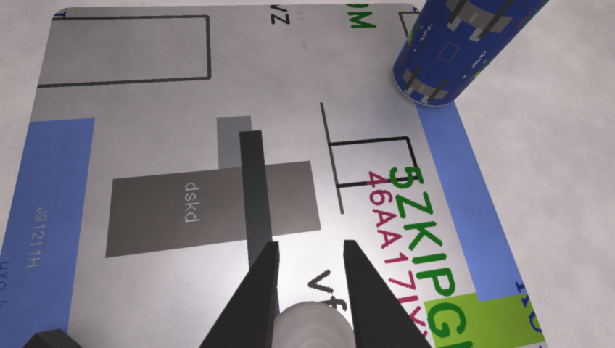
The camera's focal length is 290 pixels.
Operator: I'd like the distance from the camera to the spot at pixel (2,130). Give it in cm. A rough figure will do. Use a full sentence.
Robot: The z-distance from the camera to the spot at pixel (2,130) is 17 centimetres.
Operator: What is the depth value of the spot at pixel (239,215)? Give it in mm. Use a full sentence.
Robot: The camera is separated from the spot at pixel (239,215) by 169 millimetres.
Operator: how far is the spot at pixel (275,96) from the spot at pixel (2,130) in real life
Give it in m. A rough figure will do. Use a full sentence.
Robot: Between the spot at pixel (2,130) and the spot at pixel (275,96), the distance is 0.17 metres.
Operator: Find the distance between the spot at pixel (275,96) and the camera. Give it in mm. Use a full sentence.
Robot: Looking through the camera, the spot at pixel (275,96) is about 202 millimetres away.
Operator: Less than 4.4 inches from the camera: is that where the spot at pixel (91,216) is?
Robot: no
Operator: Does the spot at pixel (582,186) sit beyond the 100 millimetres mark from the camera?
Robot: yes
